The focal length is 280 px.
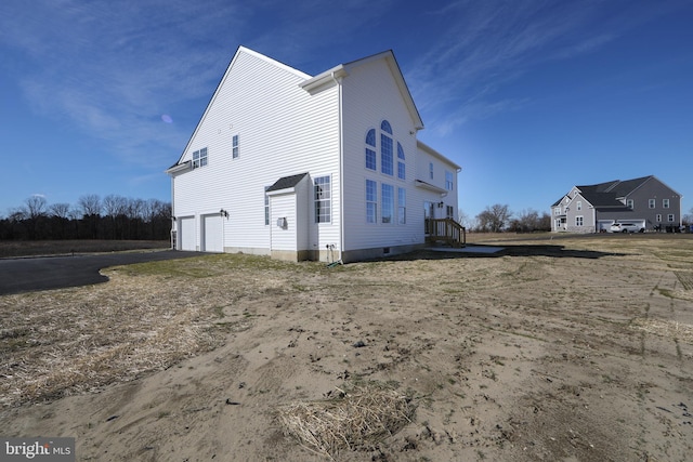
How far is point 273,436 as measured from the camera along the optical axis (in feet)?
6.66

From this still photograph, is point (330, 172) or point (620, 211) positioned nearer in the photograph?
point (330, 172)

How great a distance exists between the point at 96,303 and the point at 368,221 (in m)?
10.1

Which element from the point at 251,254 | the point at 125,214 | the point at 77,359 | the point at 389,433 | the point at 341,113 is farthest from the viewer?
the point at 125,214

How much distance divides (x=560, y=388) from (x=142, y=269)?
1319cm

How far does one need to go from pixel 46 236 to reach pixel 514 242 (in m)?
71.7

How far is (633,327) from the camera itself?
426 centimetres

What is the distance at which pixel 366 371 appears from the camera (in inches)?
117

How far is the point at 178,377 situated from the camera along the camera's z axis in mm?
2938

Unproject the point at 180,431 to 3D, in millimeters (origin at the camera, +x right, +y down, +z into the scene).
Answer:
(-1249, 1505, 2115)

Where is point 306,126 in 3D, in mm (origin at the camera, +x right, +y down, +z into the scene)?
(-1845, -4904, 13148)

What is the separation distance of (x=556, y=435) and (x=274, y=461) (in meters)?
1.97

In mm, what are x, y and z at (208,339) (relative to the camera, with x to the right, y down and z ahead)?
(-1946, 1526, 3969)

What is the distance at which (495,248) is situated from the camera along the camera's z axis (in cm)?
1802

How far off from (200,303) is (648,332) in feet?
25.0

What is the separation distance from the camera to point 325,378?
9.34ft

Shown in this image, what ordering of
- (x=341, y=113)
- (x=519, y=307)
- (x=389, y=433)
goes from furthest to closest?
(x=341, y=113) > (x=519, y=307) > (x=389, y=433)

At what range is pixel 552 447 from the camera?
1.89m

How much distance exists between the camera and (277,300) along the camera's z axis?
6211 mm

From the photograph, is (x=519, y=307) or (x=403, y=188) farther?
(x=403, y=188)

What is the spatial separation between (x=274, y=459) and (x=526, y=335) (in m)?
3.66

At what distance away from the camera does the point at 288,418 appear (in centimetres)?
223

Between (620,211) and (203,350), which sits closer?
(203,350)
